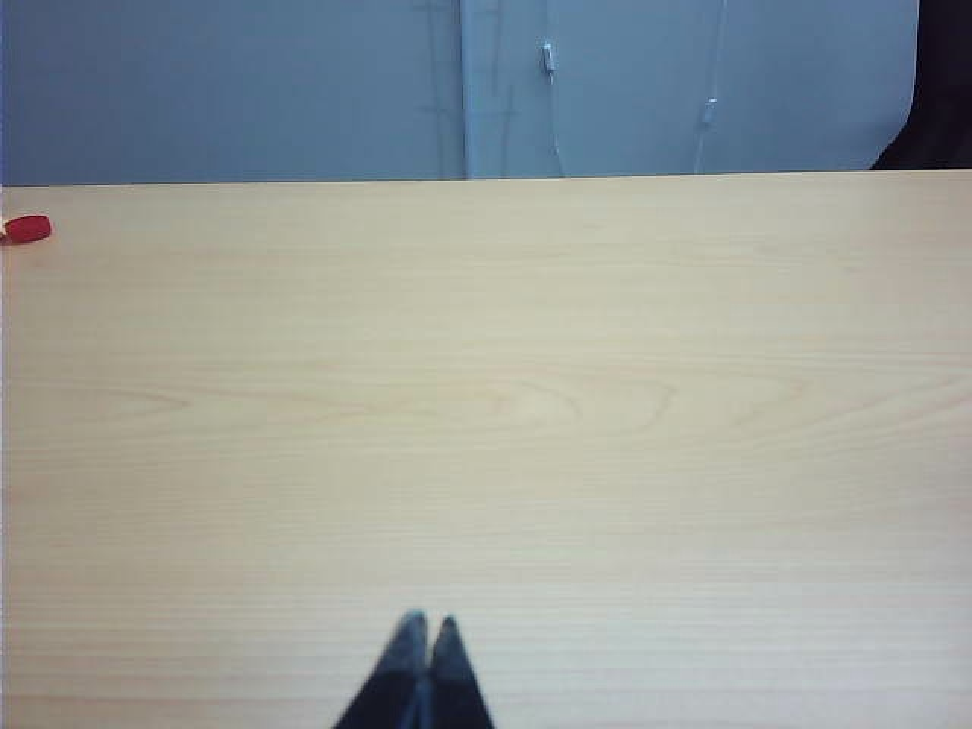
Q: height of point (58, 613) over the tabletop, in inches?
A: 0.0in
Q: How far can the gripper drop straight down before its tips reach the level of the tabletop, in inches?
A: 5.4in
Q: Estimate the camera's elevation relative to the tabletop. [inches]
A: 8.6in
